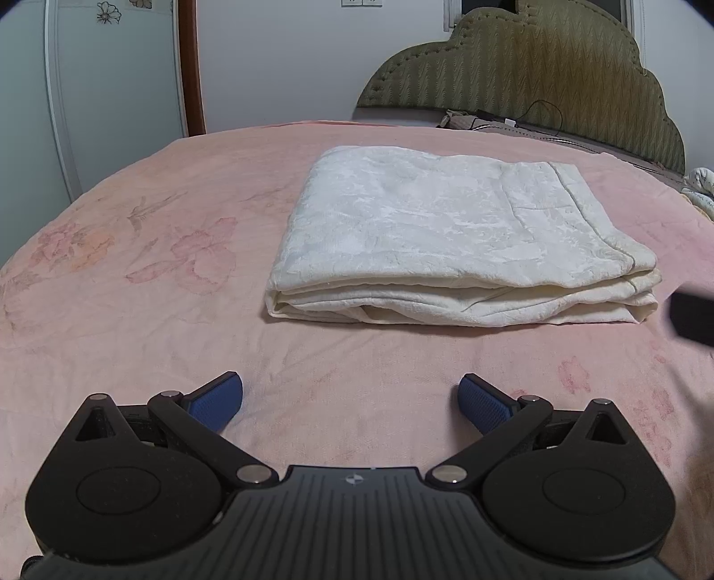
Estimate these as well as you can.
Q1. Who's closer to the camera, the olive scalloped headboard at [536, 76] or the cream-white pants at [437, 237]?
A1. the cream-white pants

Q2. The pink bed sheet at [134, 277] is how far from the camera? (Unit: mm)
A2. approx. 219 millimetres

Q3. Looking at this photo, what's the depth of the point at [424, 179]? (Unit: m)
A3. approx. 0.289 metres

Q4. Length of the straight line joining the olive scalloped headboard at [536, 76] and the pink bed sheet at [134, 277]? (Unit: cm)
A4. approx. 173.6 centimetres

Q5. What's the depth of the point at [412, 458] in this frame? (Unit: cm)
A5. approx. 12.7 centimetres

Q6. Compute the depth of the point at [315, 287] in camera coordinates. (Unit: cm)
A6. approx. 17.5 centimetres

